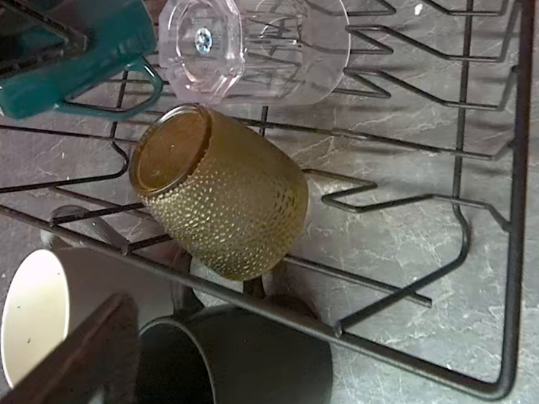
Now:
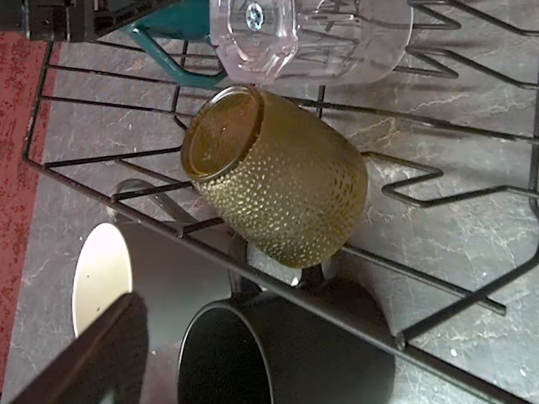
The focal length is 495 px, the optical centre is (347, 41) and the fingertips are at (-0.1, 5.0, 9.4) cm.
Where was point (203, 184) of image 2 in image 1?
[152, 198]
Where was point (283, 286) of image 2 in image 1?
[230, 293]
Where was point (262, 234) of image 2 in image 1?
[208, 247]
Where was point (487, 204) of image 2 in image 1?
[416, 213]
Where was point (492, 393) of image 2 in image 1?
[429, 369]
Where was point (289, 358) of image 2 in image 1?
[231, 370]
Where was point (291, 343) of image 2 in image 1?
[233, 354]
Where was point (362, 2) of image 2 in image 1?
[305, 29]
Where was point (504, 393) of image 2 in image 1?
[440, 369]
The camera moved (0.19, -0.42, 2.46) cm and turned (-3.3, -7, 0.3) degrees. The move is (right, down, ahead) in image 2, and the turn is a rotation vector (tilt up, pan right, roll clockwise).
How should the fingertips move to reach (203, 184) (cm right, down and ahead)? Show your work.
Same point in image 1: (152, 198)
Lens distortion: small, but non-square pixels can throw off triangulation
Depth ≈ 22.4 cm
Right of the camera ≈ -6.5 cm
Down from the camera ≈ 6.1 cm
Offset = (right, down, depth) − fingertips = (-6.5, 6.1, 22.4) − (-0.1, 5.0, 9.4) = (-6.4, 1.1, 13.0) cm
Between the fingers? no
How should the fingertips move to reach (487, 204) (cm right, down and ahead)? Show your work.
Same point in image 1: (416, 213)
Lens distortion: small, but non-square pixels can throw off triangulation
Depth ≈ 27.9 cm
Right of the camera ≈ 7.9 cm
Down from the camera ≈ 8.6 cm
Offset = (right, down, depth) − fingertips = (7.9, 8.6, 27.9) − (-0.1, 5.0, 9.4) = (8.0, 3.6, 18.5) cm
Between the fingers? no
